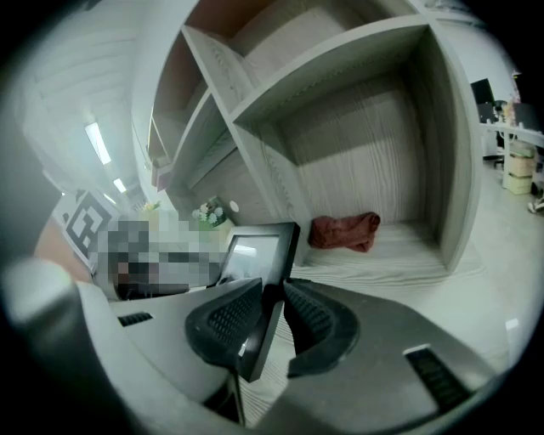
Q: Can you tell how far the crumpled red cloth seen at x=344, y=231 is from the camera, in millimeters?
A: Approx. 229 mm.
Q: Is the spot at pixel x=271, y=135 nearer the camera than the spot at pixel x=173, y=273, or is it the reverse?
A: The spot at pixel x=173, y=273.
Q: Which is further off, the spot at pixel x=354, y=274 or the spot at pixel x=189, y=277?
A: The spot at pixel x=354, y=274.
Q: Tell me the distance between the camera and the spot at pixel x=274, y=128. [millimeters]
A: Approx. 227 mm.
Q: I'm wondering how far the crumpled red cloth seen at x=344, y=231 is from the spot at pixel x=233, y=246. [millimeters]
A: Approx. 205 mm.
